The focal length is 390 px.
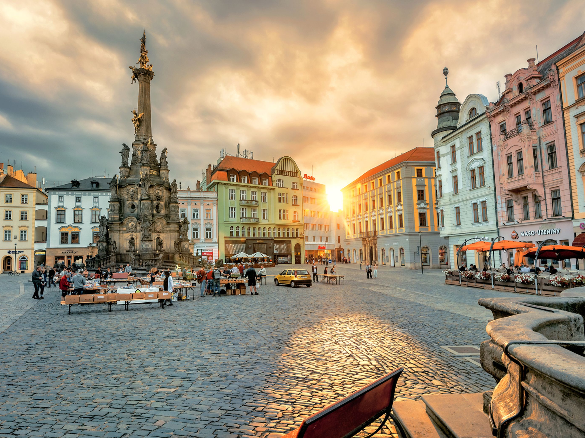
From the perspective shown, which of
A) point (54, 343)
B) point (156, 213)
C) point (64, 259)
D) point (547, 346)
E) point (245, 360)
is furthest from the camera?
point (64, 259)

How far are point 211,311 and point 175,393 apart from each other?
9210mm

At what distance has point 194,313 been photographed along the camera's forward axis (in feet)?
45.1

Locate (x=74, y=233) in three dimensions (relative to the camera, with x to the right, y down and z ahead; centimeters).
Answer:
(-3375, 229, 5866)

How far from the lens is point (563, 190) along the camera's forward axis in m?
26.8

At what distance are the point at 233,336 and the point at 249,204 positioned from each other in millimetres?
57738

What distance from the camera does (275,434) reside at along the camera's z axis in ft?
13.8

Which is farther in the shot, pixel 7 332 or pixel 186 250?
pixel 186 250

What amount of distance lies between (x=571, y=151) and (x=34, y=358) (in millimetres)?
30880

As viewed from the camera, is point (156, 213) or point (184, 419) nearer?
point (184, 419)

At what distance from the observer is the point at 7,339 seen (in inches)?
366

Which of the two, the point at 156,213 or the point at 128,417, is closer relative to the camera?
the point at 128,417

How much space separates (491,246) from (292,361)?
19943mm

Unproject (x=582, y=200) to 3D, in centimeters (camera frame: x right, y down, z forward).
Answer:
(1843, -117, 2538)

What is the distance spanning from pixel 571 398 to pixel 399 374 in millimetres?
1640

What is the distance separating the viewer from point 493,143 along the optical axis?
3378cm

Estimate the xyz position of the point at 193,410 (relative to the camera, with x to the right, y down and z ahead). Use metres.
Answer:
(-1.27, 2.45, 4.89)

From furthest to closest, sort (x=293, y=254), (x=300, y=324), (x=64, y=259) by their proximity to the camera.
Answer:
(x=293, y=254) > (x=64, y=259) > (x=300, y=324)

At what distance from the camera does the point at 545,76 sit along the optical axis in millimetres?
29022

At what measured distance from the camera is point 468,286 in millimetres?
24155

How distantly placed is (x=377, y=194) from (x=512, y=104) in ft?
97.6

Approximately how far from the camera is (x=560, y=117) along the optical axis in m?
27.2

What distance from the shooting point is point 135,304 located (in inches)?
618
